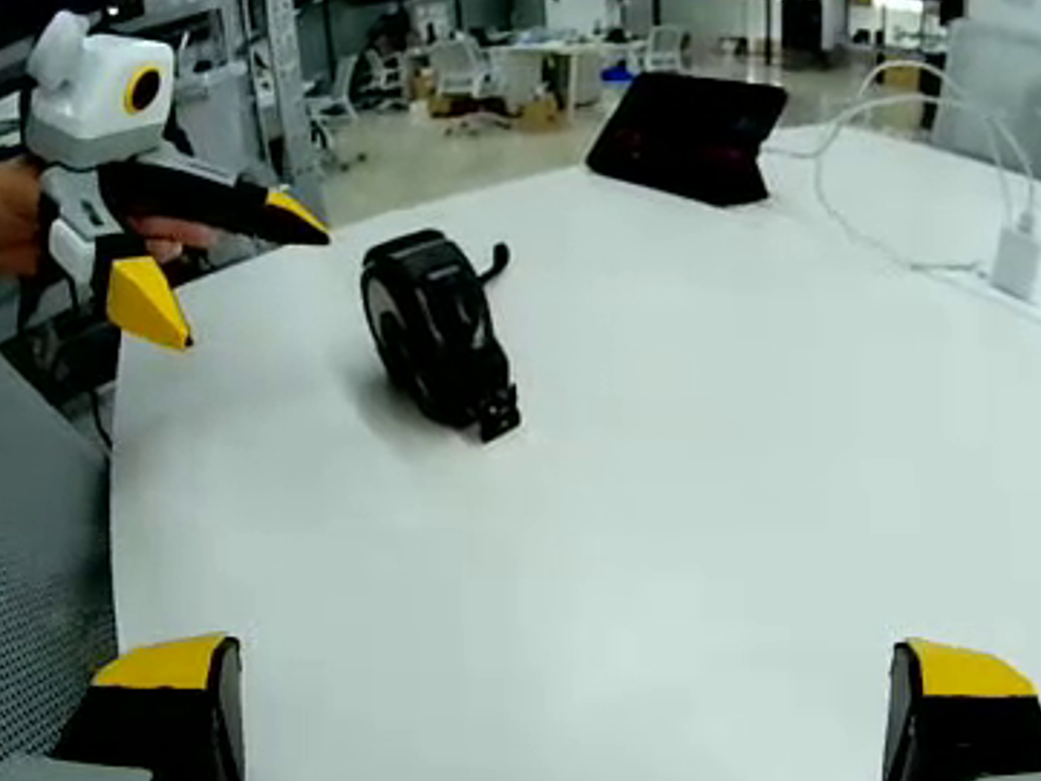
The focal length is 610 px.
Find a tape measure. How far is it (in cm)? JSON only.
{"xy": [442, 332], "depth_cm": 28.2}
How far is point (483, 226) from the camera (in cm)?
54.6
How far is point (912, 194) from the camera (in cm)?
59.3
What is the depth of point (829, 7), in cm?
470.6
